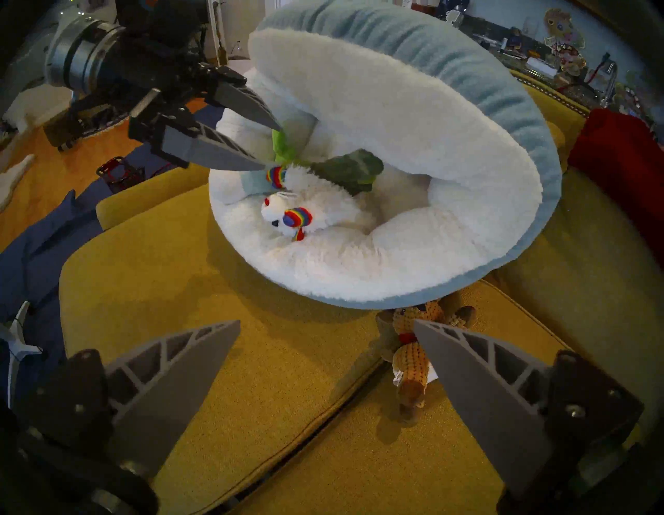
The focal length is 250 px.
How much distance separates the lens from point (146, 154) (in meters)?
1.846

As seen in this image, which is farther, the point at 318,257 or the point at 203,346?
the point at 318,257

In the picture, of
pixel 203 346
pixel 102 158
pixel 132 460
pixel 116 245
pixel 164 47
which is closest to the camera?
pixel 132 460

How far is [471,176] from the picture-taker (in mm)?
205

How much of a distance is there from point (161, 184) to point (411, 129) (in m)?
0.682

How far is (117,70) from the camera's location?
0.508ft

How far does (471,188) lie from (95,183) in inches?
92.35

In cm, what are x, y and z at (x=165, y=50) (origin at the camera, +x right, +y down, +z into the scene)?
(-13.3, -16.8, 16.8)

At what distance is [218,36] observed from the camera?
2.583m

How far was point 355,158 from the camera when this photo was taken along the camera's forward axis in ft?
1.071

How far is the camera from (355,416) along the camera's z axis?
33.1 centimetres

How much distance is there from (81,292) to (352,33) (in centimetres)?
58.8

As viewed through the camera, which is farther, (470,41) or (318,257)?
(318,257)

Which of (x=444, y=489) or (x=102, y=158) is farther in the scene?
(x=102, y=158)

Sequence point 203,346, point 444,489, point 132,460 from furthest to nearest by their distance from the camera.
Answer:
1. point 444,489
2. point 203,346
3. point 132,460

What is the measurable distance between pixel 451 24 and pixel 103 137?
3.110 metres

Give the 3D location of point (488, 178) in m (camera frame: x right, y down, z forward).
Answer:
(0.132, -0.063, 0.193)

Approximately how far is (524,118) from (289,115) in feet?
1.335

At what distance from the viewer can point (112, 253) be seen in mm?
448

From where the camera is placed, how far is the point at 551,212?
19.4 centimetres

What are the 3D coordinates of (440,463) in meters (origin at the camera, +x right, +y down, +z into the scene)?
(0.142, 0.260, 0.271)

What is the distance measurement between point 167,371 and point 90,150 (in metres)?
3.134

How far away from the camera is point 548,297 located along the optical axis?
398mm
